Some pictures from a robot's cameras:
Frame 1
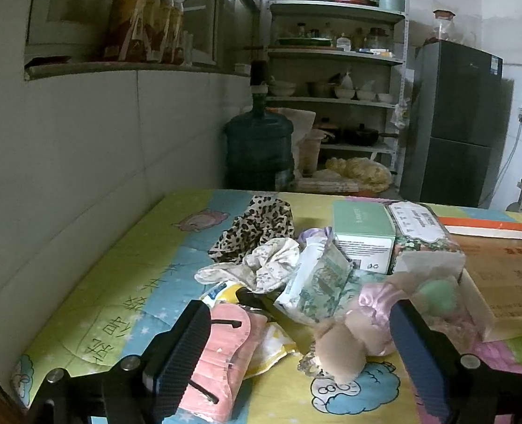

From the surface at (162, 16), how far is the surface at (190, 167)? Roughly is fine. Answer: About 16 inches
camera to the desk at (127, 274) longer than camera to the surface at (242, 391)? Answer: Yes
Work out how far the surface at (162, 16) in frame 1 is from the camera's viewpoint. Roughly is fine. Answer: About 18 inches
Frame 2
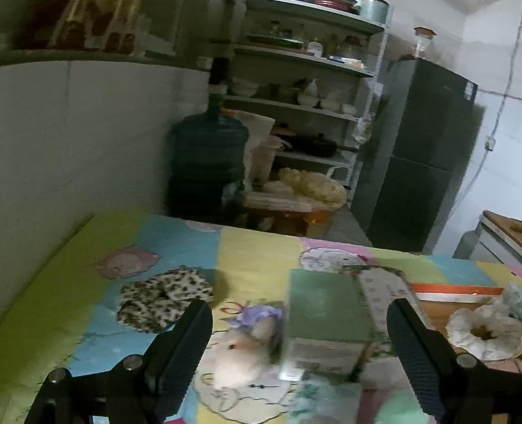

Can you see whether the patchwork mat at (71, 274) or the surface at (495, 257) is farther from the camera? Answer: The surface at (495, 257)
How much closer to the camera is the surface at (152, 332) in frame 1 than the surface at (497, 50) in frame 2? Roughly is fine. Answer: 44 inches
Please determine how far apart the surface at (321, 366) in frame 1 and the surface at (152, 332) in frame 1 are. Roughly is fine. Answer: About 6 inches
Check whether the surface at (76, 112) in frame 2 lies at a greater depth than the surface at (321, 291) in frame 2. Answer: Yes
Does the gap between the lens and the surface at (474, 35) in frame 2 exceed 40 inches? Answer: Yes
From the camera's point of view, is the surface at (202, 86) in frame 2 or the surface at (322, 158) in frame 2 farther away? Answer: The surface at (322, 158) in frame 2
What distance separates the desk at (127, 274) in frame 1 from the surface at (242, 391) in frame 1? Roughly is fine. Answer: About 9 inches
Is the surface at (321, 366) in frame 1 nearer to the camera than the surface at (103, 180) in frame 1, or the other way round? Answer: The surface at (321, 366) in frame 1
